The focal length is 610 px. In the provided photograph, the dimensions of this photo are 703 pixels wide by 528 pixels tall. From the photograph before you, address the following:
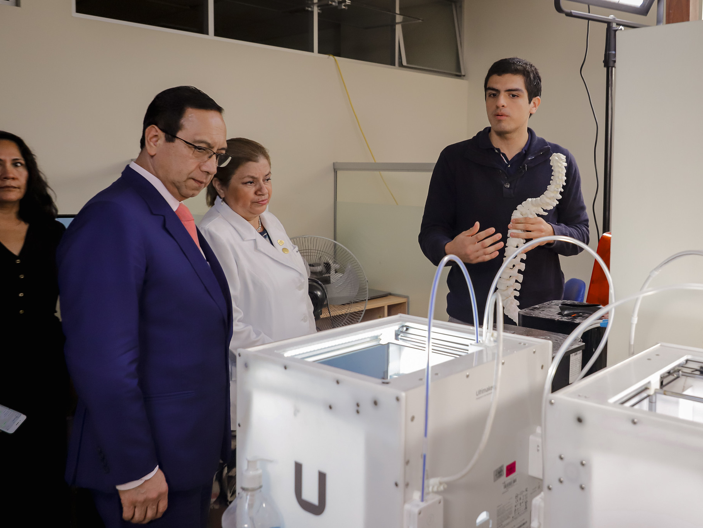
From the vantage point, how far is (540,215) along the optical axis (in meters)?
1.68

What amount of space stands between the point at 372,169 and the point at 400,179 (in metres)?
0.27

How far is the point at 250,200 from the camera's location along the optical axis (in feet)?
5.61

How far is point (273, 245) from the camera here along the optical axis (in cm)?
179

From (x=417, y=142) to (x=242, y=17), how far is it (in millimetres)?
1497

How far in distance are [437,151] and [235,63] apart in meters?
1.76

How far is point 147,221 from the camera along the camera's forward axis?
1.10m

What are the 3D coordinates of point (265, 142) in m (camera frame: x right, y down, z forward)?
(-0.49, -0.70, 3.52)

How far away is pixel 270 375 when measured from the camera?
870mm

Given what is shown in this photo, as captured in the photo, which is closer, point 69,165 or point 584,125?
point 69,165

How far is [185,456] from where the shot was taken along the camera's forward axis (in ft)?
3.75

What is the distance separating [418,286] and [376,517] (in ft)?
8.10

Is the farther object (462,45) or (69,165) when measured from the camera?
(462,45)

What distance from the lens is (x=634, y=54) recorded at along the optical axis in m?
1.17

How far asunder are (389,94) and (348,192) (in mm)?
869

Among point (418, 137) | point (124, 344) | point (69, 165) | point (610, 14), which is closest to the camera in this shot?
point (124, 344)

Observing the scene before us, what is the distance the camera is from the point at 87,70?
2812 mm

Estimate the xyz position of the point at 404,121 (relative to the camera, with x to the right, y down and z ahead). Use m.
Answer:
(0.37, -0.99, 4.23)

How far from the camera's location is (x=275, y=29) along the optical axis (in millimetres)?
3616

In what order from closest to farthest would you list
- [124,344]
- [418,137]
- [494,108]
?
[124,344], [494,108], [418,137]

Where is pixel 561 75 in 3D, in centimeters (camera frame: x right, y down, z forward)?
(144, -129, 414)

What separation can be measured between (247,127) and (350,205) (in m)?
0.75

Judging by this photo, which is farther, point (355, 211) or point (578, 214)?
point (355, 211)
